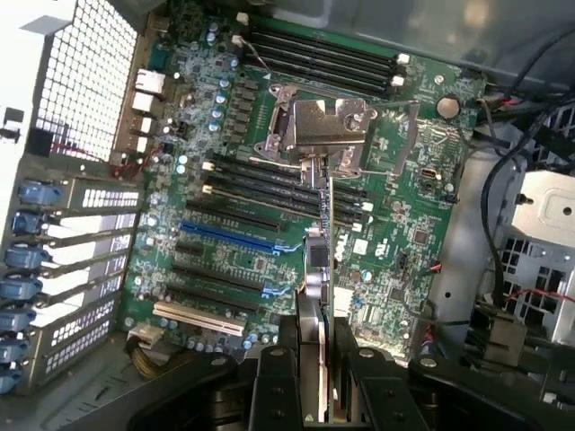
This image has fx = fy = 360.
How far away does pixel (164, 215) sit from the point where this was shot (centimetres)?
33.5
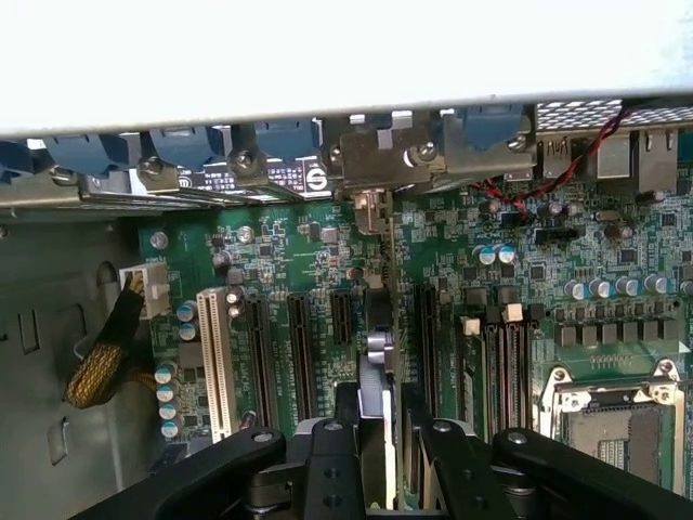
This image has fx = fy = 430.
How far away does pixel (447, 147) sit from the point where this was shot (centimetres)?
9.2
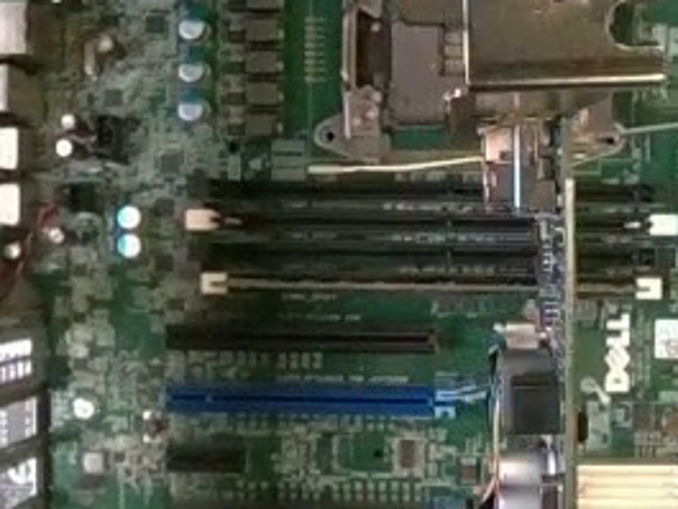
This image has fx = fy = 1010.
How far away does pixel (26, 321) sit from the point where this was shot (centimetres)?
34.0
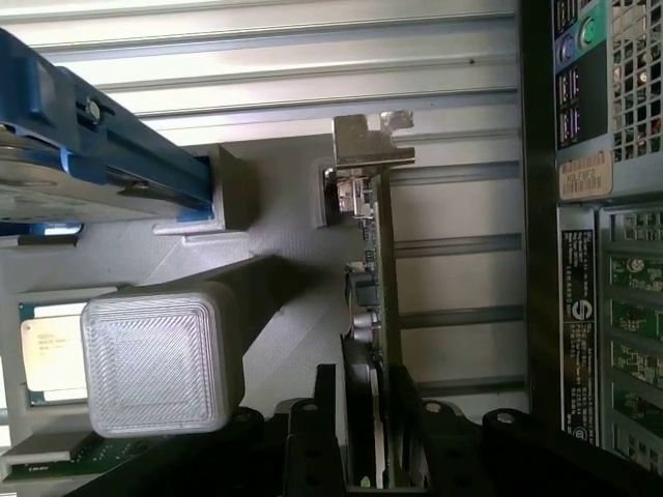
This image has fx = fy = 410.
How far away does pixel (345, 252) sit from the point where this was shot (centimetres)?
21.8
